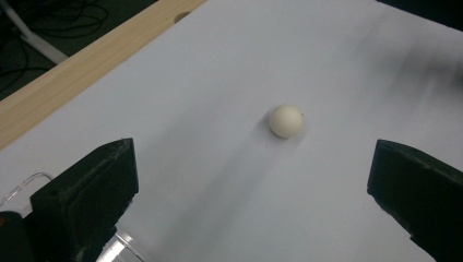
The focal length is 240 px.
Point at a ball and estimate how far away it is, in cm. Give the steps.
Location: (286, 121)
Opposite edges: (270, 121), (303, 121)
Span in pixels = 303 - 270 = 33 px
Physical span ≈ 3.8 cm
Depth = focal length · physical span / span in pixels = 240 · 3.8 / 33 = 27.6 cm
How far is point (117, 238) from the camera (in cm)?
23.8
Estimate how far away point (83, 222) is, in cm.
5.8
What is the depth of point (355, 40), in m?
0.398
